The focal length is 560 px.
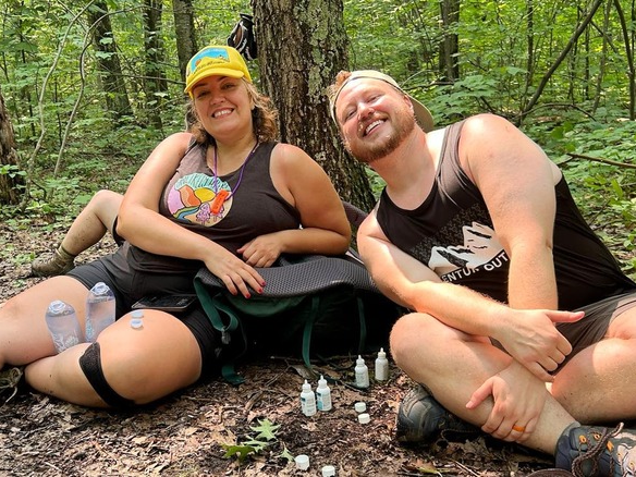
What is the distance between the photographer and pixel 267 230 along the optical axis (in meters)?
2.83

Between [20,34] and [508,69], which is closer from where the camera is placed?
[508,69]

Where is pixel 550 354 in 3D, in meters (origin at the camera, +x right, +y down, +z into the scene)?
(0.72, 0.36, 1.76)

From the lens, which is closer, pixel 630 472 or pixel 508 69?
pixel 630 472

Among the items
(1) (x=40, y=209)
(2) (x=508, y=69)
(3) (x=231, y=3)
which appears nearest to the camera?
(2) (x=508, y=69)

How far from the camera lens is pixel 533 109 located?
19.5ft

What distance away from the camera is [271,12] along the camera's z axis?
11.1 feet

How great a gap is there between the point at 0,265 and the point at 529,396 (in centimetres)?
472

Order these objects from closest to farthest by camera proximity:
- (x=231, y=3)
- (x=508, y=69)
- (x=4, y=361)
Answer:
(x=4, y=361) < (x=508, y=69) < (x=231, y=3)

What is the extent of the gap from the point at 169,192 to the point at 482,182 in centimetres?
163

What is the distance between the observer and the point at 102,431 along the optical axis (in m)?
2.33

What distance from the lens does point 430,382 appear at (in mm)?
2031

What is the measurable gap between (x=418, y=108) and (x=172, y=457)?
1.78m

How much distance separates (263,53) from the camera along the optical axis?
3.52m

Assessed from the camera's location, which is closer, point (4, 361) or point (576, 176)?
point (4, 361)

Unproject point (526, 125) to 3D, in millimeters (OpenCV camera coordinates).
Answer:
(2595, -1405, 7046)

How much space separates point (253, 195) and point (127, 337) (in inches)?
35.5

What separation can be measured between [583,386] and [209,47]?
2220 mm

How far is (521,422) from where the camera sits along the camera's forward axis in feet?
5.97

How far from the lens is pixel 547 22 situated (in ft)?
25.7

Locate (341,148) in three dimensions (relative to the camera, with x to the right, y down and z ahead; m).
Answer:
(0.15, -0.58, 3.61)

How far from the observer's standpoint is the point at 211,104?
278 centimetres

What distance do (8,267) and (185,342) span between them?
3.19 meters
